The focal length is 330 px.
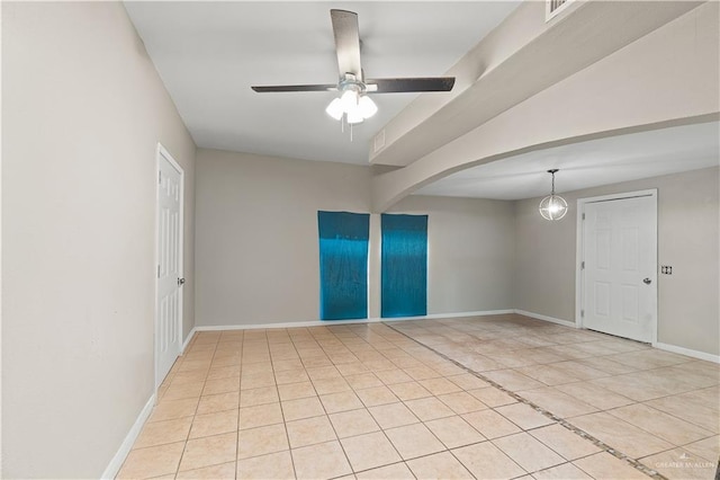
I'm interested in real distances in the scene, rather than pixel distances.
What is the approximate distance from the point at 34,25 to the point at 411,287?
220 inches

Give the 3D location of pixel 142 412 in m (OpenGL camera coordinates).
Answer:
(-1.57, -1.25, -2.35)

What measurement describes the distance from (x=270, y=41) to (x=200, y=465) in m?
2.73

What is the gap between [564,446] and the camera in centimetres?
217

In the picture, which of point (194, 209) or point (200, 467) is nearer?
point (200, 467)

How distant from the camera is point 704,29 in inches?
57.5

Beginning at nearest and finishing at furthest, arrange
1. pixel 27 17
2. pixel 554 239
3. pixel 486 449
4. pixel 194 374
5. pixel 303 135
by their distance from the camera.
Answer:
1. pixel 27 17
2. pixel 486 449
3. pixel 194 374
4. pixel 303 135
5. pixel 554 239

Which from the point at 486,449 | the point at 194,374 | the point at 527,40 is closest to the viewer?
the point at 527,40

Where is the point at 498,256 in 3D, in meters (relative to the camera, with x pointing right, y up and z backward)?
(2.93, -0.34, -6.86)

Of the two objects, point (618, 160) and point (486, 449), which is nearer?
point (486, 449)

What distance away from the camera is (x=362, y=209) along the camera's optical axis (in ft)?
18.7

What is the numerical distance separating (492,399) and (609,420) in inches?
32.9

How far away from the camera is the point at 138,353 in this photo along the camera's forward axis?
2279mm

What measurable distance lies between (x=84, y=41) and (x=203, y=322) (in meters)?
4.09

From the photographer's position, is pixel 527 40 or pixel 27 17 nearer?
pixel 27 17

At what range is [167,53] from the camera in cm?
238

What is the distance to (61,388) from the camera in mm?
1328

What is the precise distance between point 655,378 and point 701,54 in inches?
131

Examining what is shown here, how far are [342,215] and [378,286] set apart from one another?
1.43 m

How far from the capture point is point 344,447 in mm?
2129

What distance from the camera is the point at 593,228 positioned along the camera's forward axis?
541 cm

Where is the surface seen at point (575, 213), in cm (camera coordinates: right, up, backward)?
(375, 46, -566)

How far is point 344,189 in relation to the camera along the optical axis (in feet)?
18.3
